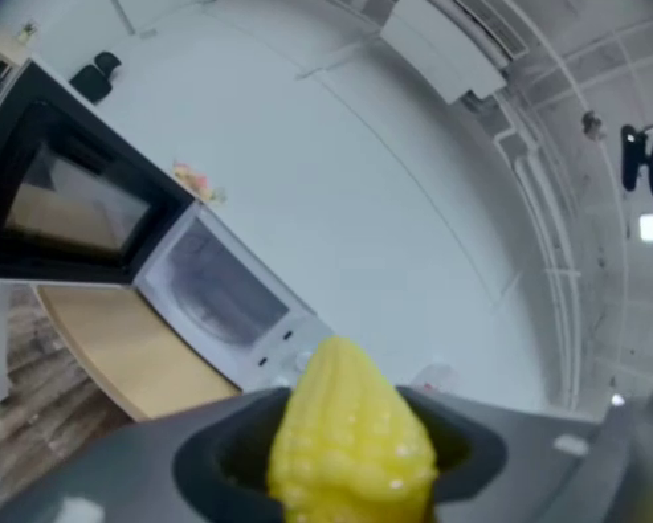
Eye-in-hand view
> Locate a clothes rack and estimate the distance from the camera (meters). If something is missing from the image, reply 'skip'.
skip
